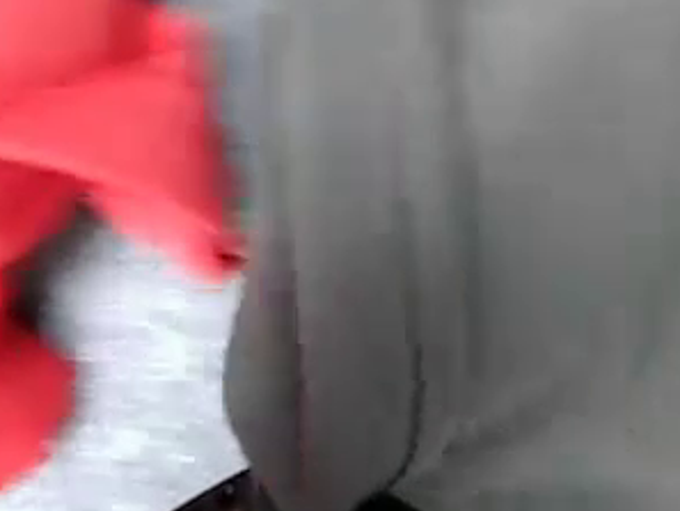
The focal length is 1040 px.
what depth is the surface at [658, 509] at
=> The depth is 15.8 centimeters.
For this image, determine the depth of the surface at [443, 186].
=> The camera is 13.6 centimeters from the surface at [443, 186].
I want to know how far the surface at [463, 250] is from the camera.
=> That's 13.9 centimeters.
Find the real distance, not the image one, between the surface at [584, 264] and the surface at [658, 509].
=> Roughly 4.4 centimeters in a straight line.
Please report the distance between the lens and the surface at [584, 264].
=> 14.1 centimeters, roughly.
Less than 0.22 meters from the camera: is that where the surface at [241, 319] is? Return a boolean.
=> true
